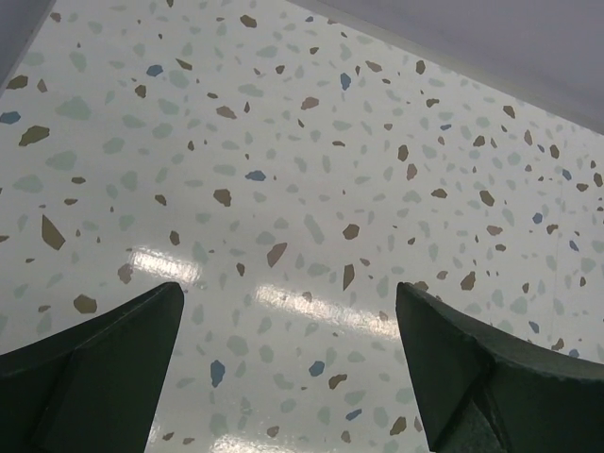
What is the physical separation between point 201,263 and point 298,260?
9.0 centimetres

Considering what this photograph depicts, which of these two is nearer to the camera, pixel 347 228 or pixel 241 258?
pixel 241 258

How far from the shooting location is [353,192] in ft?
1.255

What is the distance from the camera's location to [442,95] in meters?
0.439

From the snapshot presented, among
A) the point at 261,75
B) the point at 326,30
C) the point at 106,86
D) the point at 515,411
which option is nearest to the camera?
the point at 515,411

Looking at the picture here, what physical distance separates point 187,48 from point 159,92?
58mm

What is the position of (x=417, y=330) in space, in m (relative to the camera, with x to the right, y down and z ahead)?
(0.036, 0.033, 0.121)

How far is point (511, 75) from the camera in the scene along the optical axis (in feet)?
1.540

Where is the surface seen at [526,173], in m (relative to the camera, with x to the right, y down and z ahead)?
(0.265, -0.069, 0.443)

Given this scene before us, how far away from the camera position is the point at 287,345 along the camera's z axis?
33.4 cm

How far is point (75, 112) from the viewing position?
13.18 inches

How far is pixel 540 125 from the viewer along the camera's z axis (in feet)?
1.530

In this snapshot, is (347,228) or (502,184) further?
(502,184)

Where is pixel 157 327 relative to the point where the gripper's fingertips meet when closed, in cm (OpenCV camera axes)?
(-4.2, 0.8, -2.6)

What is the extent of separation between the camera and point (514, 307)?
39.8 centimetres

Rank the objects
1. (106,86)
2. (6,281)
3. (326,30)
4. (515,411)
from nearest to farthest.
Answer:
(515,411) → (6,281) → (106,86) → (326,30)

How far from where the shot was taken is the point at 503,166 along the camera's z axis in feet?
1.435

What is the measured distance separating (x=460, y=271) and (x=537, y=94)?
0.274m

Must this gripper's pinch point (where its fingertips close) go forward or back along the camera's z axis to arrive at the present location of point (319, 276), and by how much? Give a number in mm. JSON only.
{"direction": "forward", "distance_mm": 207}

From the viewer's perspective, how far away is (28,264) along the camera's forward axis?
0.299 m

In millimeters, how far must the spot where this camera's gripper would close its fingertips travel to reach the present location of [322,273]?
210

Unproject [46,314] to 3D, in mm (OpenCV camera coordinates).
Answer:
(-212, 69, 295)

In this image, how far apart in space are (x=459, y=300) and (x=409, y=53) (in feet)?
0.969

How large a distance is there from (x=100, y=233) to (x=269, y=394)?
0.667ft

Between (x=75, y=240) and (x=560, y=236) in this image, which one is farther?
(x=560, y=236)

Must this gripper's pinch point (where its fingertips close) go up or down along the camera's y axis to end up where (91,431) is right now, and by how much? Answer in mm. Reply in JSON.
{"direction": "down", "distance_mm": 23}

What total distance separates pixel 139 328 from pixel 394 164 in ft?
1.120
